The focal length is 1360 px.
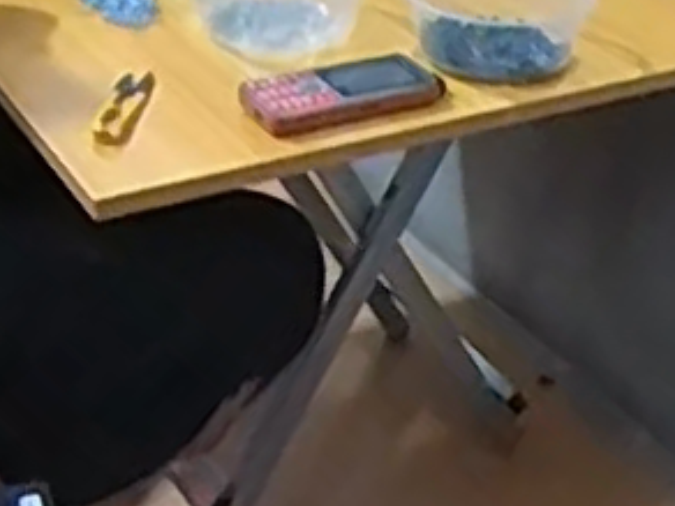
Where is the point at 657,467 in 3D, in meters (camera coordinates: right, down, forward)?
(0.308, 0.208, 1.295)

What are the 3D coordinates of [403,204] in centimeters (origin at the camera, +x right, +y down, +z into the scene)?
(5.5, -4.0, 112.7)

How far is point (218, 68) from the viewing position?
3.317 ft

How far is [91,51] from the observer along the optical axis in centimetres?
103.5

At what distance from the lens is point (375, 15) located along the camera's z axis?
1072mm

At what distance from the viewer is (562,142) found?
1.324 m

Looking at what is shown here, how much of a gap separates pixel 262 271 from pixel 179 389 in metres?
0.106

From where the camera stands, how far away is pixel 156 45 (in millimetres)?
1019

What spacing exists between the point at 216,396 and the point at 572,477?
463 mm

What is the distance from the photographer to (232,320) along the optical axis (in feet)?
3.139

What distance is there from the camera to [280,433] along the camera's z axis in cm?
118.8

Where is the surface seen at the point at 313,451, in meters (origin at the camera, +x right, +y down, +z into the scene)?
(-0.024, 0.206, 1.438)

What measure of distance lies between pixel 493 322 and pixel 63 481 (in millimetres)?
604

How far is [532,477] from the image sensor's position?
132.6 centimetres

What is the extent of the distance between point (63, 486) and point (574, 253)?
599 mm

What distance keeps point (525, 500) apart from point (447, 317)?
0.766ft

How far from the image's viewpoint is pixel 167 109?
3.042ft
